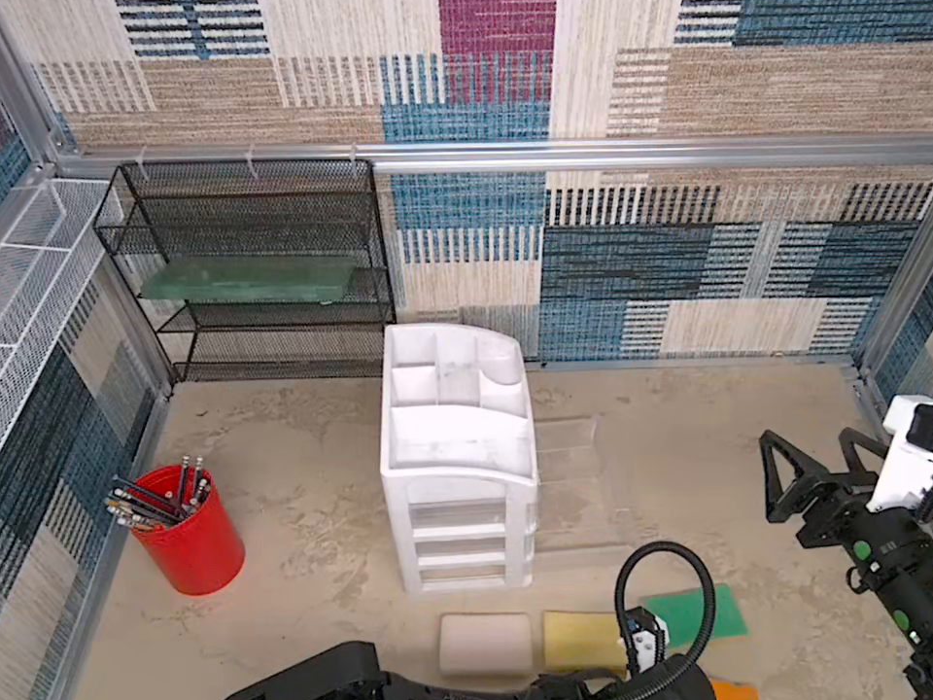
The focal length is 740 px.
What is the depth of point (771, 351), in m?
1.27
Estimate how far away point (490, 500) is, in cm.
83.1
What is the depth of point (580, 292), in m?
1.17
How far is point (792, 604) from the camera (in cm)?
96.0
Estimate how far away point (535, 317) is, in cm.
120.6
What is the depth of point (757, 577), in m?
0.99
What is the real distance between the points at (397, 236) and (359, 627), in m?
0.56
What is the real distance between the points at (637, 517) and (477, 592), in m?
0.25
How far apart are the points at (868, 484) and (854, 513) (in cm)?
2.7
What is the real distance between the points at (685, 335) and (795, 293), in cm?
18.1
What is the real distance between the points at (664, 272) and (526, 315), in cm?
22.6
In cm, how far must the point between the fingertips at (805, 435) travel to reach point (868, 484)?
10.1
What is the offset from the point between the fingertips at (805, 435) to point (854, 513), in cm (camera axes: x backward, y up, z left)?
8.2, -6.3, -0.4
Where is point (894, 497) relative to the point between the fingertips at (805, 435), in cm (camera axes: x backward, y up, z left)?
8.5, -5.0, -3.5
